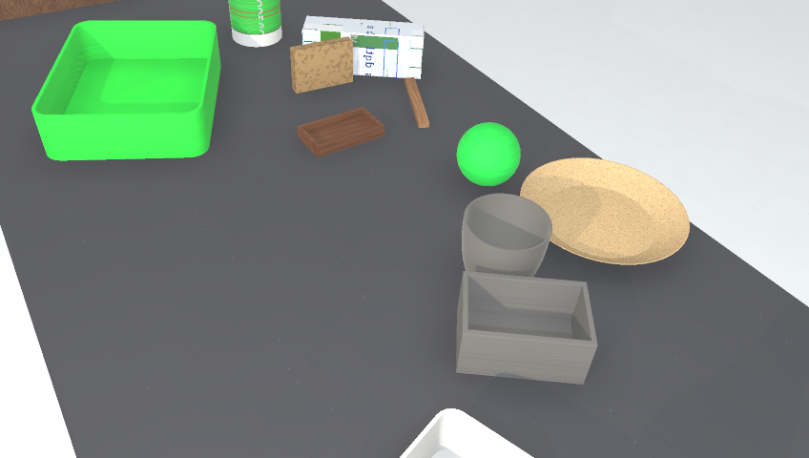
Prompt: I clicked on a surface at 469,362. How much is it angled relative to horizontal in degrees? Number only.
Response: 90

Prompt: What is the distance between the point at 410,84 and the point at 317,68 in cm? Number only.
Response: 10.2

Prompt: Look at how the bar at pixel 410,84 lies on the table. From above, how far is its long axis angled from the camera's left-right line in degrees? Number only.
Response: 81

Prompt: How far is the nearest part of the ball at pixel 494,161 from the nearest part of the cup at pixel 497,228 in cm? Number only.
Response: 6.3

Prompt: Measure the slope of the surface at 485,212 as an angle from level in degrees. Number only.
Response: 87

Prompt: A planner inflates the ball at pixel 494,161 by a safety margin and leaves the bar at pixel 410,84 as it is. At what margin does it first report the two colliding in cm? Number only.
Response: 7.1

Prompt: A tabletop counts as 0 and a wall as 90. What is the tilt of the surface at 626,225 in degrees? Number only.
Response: 0

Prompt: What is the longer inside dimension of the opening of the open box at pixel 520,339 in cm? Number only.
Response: 8.0

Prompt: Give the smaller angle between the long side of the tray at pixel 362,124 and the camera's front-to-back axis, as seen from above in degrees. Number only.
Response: 53

